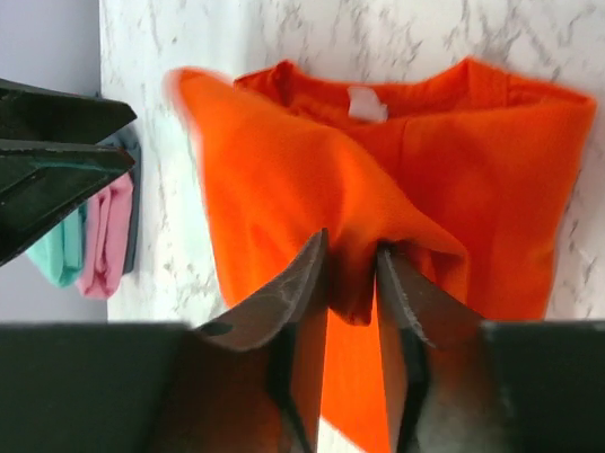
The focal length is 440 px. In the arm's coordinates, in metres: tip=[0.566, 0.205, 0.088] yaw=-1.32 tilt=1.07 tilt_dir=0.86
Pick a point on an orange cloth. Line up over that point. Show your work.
Orange cloth: at (463, 179)
Spot straight below the gripper: (351, 245)
Offset right in the image ≈ 0.009 m
Offset up in the image ≈ 0.020 m
Image right, in the arm's axes = (cos(yaw), sin(yaw)) = (cos(-1.32), sin(-1.32)) = (0.248, -0.969)
Image up, in the arm's axes = (-sin(yaw), cos(yaw)) = (0.969, 0.248)
Move = offset right × image right + offset up × image up = 0.009 × (0.248, -0.969) + 0.020 × (0.969, 0.248) = (0.022, -0.004) m
New position = tip + move = (0.566, 0.205) + (0.022, -0.004) = (0.588, 0.201) m
Length of the move = √(0.022² + (-0.004)²) = 0.022 m
Lined up already (within 0.02 m)? 0.022 ≥ 0.02, so no
